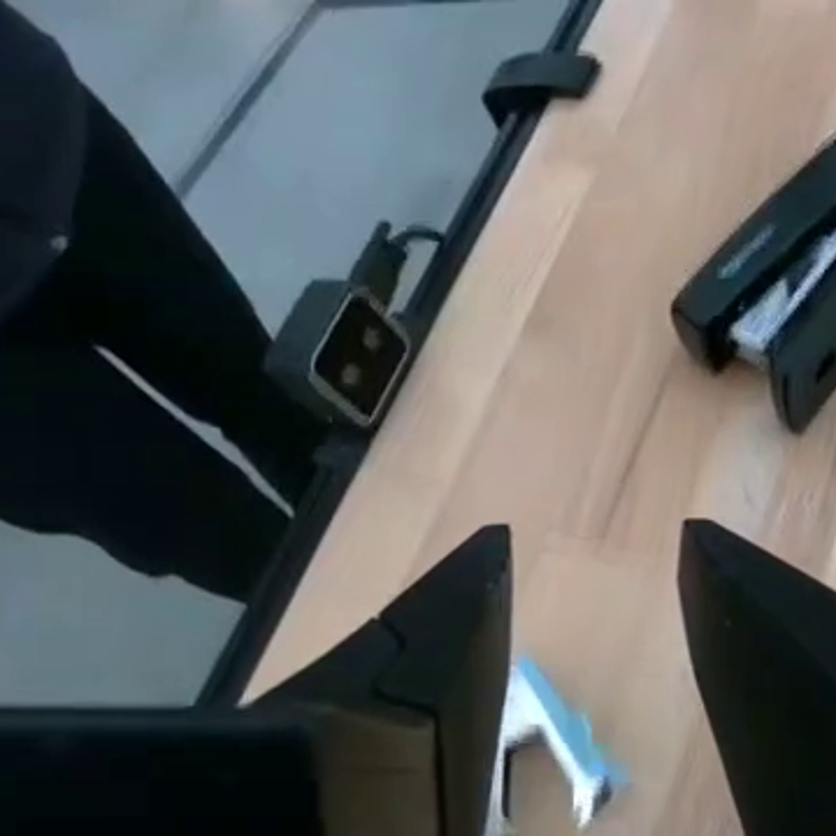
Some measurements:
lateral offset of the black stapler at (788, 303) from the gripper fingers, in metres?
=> Right 0.079 m
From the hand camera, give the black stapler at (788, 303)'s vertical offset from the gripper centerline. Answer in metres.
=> Up 0.005 m
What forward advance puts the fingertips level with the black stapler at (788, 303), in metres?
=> 0.155 m
